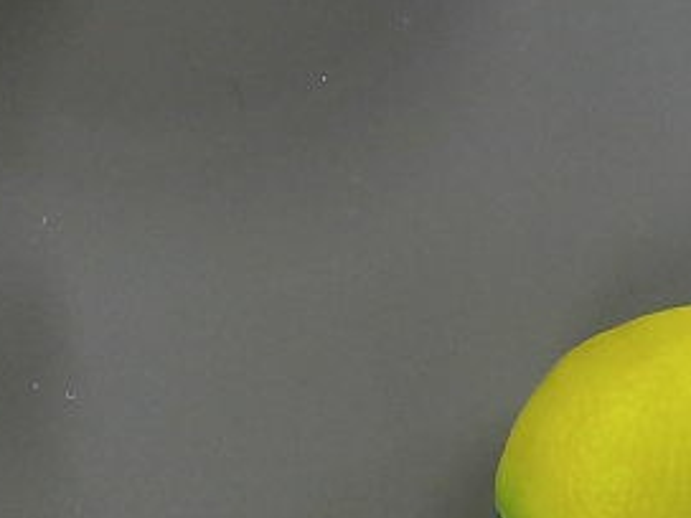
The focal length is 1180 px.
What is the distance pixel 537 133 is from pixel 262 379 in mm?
110

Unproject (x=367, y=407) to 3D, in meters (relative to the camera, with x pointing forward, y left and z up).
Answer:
(0.349, -0.007, -0.043)

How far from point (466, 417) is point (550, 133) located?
0.297 feet

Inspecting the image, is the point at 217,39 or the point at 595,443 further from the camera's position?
the point at 217,39

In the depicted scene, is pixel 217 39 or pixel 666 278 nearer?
pixel 666 278

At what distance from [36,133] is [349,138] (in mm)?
92

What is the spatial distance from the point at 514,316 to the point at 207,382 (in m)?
0.091

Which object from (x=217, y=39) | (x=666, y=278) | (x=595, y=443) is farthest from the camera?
(x=217, y=39)

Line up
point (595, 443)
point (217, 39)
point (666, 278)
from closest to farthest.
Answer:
point (595, 443), point (666, 278), point (217, 39)

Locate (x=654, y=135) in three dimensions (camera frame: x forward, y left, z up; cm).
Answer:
(35.8, -9.5, 3.8)

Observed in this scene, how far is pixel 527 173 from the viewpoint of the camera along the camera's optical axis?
358 millimetres

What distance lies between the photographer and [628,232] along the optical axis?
0.353 m

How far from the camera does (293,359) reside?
1.157 feet

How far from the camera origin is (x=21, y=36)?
37.6 centimetres

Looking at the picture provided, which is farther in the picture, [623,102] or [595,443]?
[623,102]

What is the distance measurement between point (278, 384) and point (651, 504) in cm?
11.7

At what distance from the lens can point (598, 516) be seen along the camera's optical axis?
0.953ft

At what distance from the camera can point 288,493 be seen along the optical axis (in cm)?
34.6

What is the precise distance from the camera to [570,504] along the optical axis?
293 millimetres

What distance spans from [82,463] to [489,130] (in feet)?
0.498

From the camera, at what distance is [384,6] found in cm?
37.1

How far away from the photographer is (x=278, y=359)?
353 millimetres

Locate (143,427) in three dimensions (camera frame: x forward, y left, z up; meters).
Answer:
(0.352, 0.056, -0.048)
